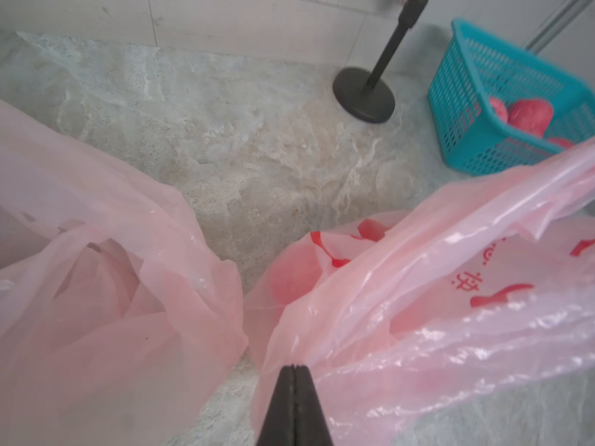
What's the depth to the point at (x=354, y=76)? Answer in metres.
0.44 m.
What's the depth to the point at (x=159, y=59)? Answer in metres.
0.33 m.
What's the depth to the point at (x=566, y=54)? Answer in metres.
0.56 m.
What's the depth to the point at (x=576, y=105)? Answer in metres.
0.50 m.
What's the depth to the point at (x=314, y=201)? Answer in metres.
0.31 m.
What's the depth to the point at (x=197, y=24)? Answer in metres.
0.37 m.
